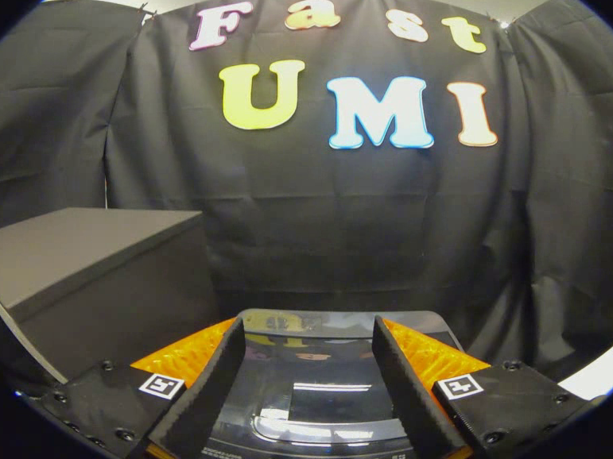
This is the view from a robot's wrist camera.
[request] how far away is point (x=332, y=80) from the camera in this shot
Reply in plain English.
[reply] About 78.7 cm.
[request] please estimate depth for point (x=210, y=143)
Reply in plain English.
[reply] I'd estimate 85.9 cm.
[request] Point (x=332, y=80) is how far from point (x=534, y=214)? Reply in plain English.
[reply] They're about 90.5 cm apart.
